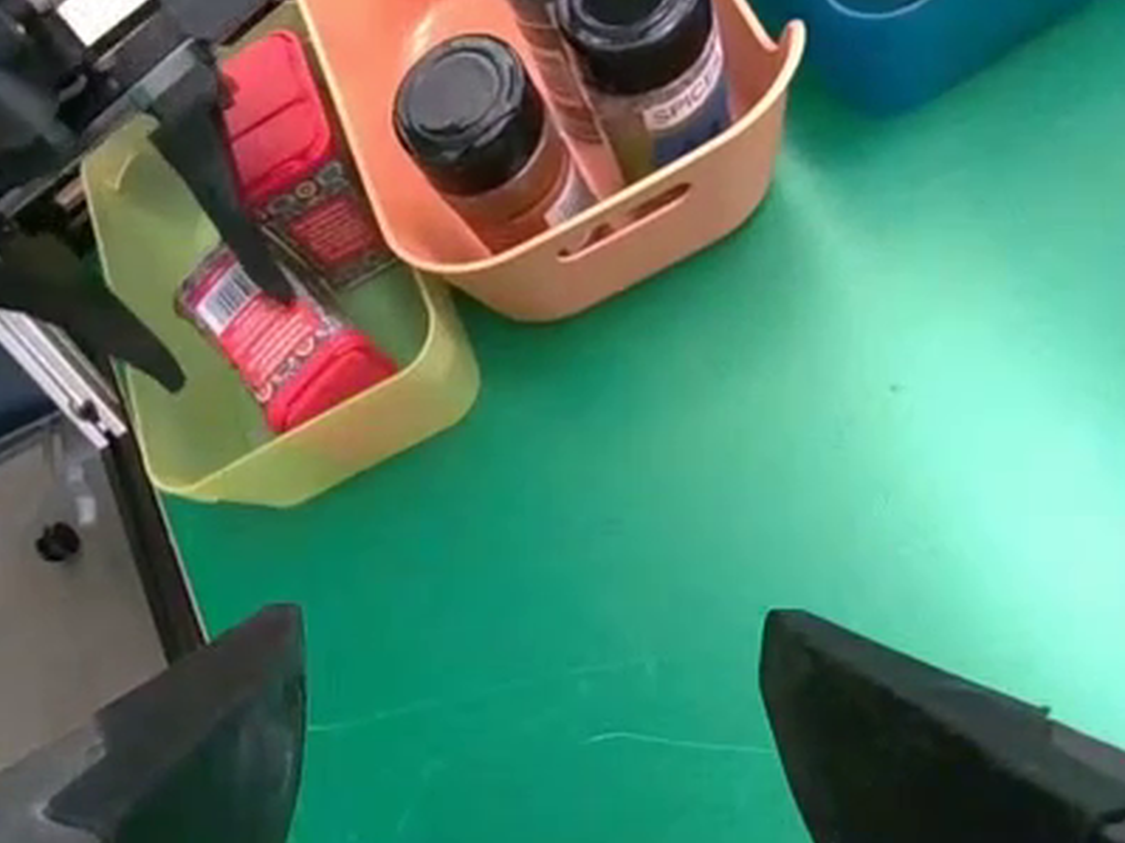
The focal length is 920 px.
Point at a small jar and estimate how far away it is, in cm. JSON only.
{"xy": [483, 142], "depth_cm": 27.4}
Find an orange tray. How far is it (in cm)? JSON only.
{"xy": [376, 18], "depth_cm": 39.8}
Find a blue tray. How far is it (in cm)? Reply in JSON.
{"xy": [903, 29], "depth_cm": 28.7}
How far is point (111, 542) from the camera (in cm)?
148.9
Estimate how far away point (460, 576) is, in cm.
35.9
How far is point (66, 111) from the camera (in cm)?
28.4
